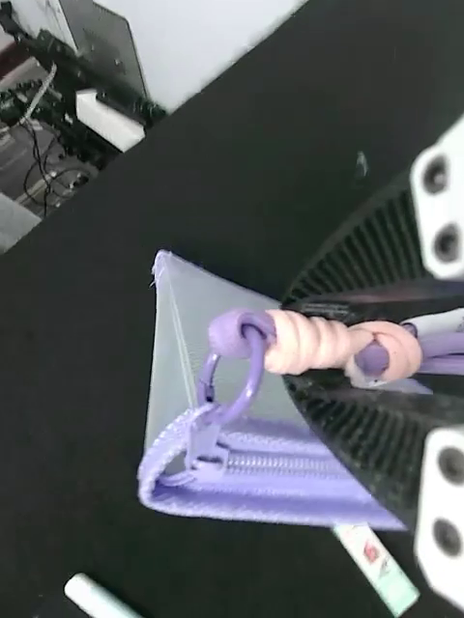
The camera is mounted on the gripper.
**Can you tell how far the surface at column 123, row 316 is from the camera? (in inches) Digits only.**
13.2

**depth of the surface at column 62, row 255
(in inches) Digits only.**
14.0

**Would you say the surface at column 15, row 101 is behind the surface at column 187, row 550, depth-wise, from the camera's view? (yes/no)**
Yes

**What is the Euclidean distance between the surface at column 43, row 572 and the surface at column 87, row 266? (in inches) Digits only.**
8.5

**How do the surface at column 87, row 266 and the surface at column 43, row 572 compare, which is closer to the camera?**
surface at column 43, row 572

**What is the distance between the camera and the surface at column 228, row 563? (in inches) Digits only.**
10.9

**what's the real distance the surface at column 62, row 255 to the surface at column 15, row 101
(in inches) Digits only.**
36.3

